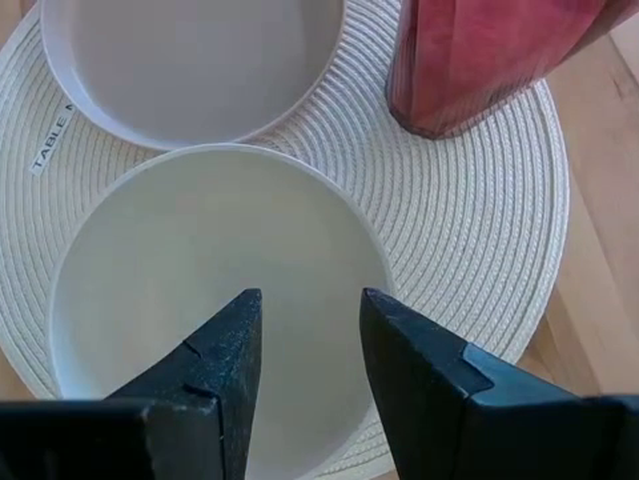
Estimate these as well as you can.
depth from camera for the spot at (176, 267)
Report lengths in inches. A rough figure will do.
9
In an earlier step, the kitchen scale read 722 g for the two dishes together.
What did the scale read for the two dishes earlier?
722 g
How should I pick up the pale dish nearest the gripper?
Grip it gently by the rim and lift it straight up so it doesn't knock the dish beside it.
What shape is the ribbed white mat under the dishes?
The mat looks round.
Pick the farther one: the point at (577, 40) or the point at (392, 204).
point at (392, 204)
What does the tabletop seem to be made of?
Light-coloured wood
